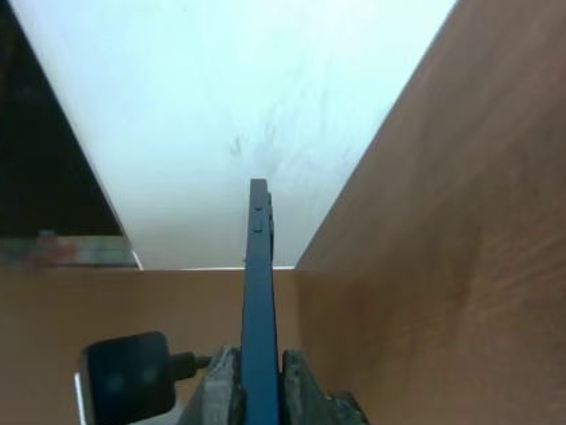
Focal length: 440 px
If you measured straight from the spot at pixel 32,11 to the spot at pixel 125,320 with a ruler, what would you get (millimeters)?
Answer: 748
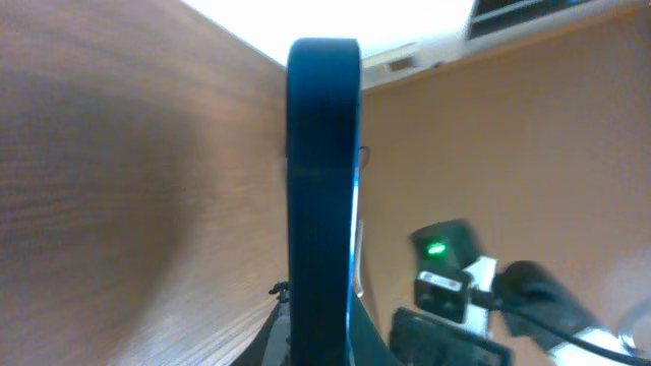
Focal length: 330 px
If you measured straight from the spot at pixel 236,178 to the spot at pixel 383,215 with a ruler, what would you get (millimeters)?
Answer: 581
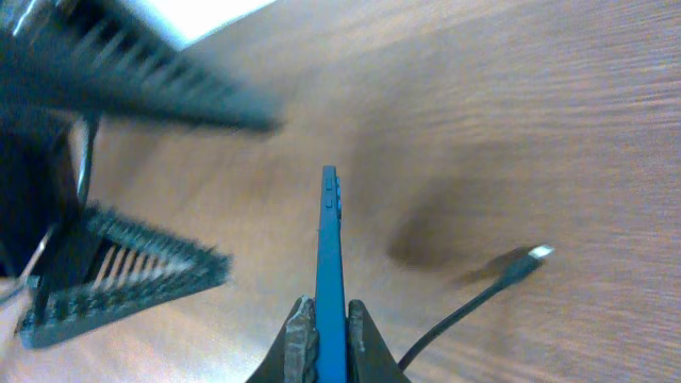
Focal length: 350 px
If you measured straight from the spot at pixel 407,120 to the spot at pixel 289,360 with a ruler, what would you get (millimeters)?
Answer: 233
